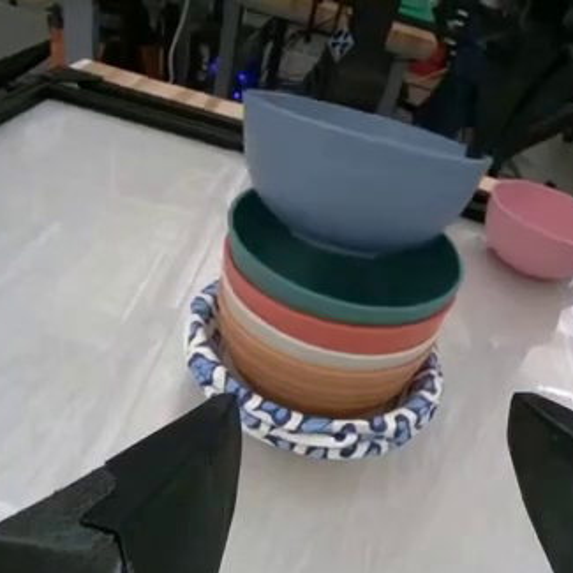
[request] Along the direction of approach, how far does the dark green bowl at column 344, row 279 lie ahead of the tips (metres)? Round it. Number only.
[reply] 0.22
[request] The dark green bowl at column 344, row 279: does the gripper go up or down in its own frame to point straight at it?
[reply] down
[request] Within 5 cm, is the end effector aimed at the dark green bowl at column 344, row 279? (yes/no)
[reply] yes
